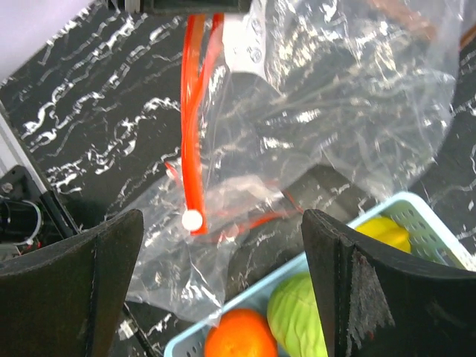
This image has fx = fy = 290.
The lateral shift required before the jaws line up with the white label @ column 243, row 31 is 14 mm right.
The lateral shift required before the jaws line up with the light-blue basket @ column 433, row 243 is 196 mm right.
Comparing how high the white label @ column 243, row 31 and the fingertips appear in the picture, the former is higher.
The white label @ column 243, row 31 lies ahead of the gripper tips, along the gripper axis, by 126 mm.
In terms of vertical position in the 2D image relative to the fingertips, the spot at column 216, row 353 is further down.
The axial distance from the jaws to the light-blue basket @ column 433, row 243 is 45 mm.
